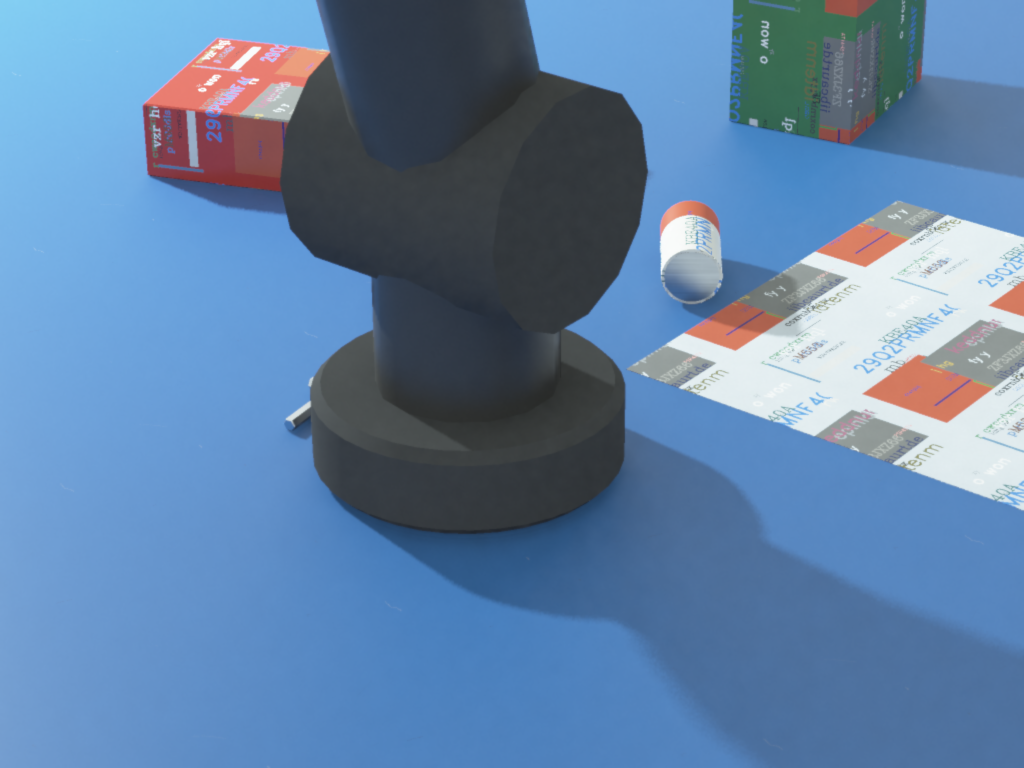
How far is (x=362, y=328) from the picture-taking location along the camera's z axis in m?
1.163

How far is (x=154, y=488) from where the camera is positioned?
1.046m

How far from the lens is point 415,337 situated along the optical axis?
1.007 m

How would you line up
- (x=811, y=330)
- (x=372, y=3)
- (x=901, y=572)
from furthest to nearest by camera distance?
(x=811, y=330) → (x=901, y=572) → (x=372, y=3)

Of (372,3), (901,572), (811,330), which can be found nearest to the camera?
(372,3)

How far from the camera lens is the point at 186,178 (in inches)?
51.09

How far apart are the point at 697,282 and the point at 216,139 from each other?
25.1 centimetres

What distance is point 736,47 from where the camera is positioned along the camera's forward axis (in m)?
1.338

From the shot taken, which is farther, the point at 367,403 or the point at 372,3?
the point at 367,403

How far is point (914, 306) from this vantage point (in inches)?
46.35

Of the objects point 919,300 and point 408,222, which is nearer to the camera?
point 408,222

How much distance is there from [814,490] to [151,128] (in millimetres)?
408

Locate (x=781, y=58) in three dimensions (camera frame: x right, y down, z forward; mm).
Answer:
(129, -156, 1328)

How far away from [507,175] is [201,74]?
407mm

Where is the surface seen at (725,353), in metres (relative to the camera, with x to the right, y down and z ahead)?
(0.088, -0.013, 1.140)

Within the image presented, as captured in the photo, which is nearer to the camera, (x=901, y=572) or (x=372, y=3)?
(x=372, y=3)

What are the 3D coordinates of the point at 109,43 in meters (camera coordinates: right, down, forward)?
(-0.212, -0.179, 1.456)

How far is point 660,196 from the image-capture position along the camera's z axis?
1.280m

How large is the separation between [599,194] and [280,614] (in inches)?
7.39

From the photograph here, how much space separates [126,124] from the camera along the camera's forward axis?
4.459 ft

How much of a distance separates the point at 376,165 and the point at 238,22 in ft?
1.737

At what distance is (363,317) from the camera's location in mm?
1172

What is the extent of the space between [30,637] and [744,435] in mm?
293
